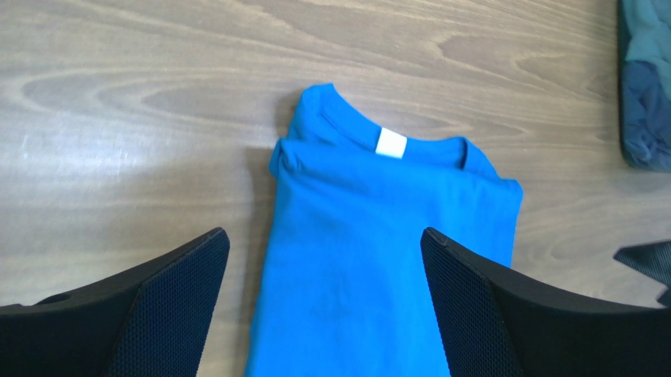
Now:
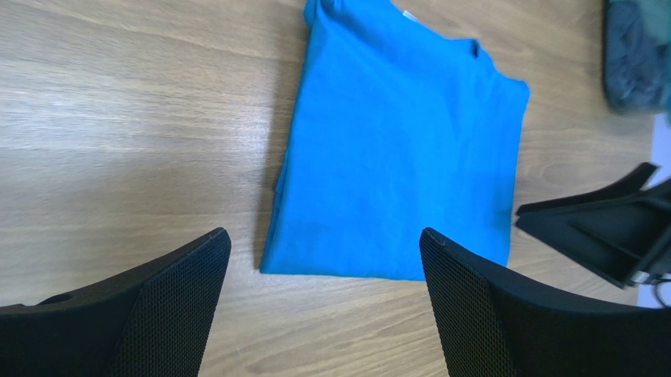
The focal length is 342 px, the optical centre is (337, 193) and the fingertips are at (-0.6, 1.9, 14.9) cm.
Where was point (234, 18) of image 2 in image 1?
[204, 172]
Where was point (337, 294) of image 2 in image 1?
out of view
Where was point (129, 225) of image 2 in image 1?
out of view
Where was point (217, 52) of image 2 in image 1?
[189, 208]
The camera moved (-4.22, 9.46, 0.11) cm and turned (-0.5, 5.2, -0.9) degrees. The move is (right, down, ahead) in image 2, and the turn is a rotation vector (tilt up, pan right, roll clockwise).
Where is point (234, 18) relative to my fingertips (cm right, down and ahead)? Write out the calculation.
In image 1: (204, 172)
Lens distortion: small
Corrected for the turn = (204, 172) rotated by (0.5, -5.2, 0.9) degrees = (167, 166)
Shift in y = 166 - 18 = 148 px
Pixels from centre = 166 - 193 = -27 px
Depth = (focal length * move down - pixels from centre * move ahead) / shift = (342 * 9.46 - (-27) * 0.11) / 148 = (3235.32 - (-2.97)) / 148 = 3238.29 / 148 = 21.9 cm
Right of the camera ≈ -6.7 cm
Down from the camera ≈ -11.4 cm
From the fingertips = (right, down, depth) - fingertips = (-6.7, -11.4, 21.9) - (-0.6, 1.9, 14.9) = (-6.1, -13.3, 7.0) cm
Between the fingers? no
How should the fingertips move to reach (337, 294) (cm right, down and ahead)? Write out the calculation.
In image 1: out of view, so can't triangulate
Estimated depth ≈ 27.4 cm
Right of the camera = (x - centre x) * depth / focal length = (337 - 337) * 27.4 / 342 = 0.0 cm
Down from the camera = (y - centre y) * depth / focal length = (294 - 193) * 27.4 / 342 = 8.1 cm
From the fingertips = (right, down, depth) - fingertips = (0.0, 8.1, 27.4) - (-0.6, 1.9, 14.9) = (0.6, 6.2, 12.5) cm
Between the fingers? no
